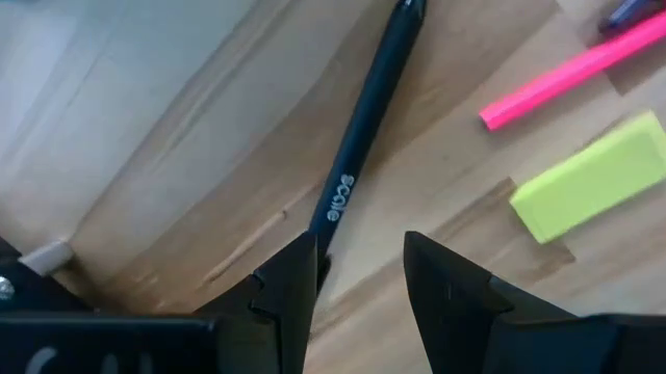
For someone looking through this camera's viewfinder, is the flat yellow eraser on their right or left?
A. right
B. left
A. right
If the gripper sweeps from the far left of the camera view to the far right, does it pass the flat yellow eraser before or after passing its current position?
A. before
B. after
B. after
